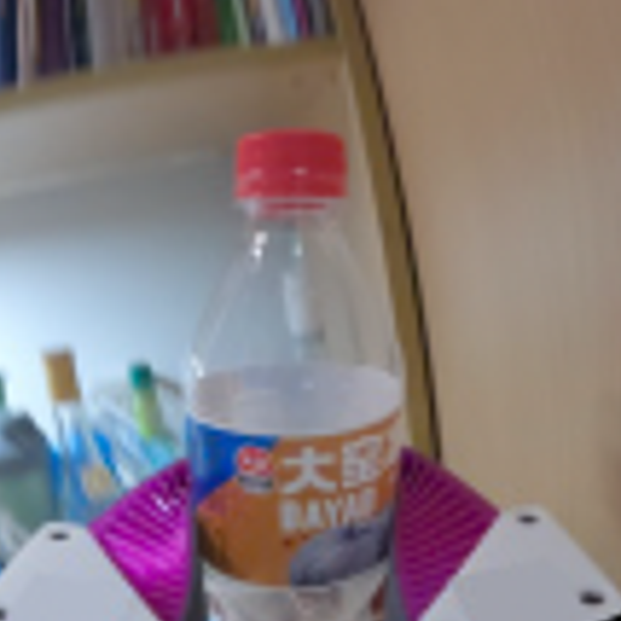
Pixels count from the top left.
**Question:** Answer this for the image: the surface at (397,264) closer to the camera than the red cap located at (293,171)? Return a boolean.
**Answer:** false

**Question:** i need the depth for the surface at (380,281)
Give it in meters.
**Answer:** about 0.367 meters

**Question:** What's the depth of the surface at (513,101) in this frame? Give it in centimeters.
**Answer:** about 20.7 centimeters

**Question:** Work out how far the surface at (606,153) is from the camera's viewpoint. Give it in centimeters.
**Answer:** about 16.1 centimeters

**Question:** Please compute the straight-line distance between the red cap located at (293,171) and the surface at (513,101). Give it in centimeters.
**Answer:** about 15.9 centimeters

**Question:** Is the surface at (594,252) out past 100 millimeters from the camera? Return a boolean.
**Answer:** true

